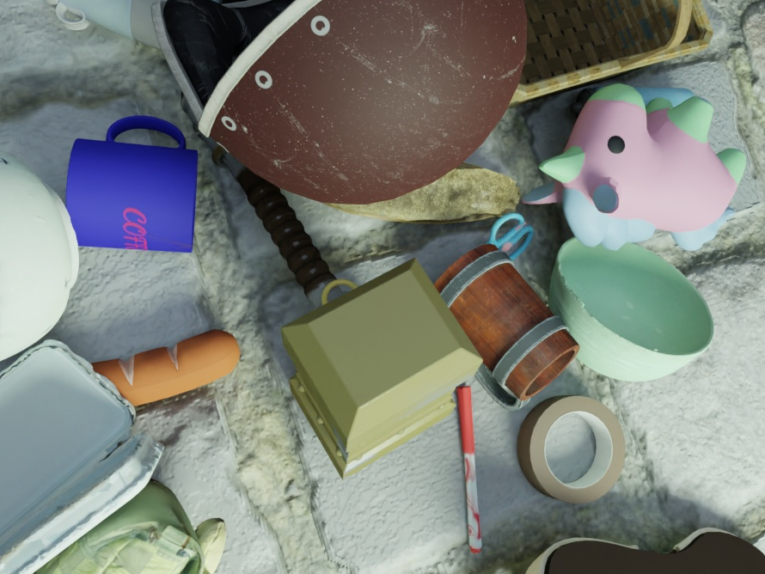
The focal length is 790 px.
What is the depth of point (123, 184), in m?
0.56
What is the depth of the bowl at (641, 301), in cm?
69.9
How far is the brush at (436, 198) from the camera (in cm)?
68.0
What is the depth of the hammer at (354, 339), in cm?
60.4
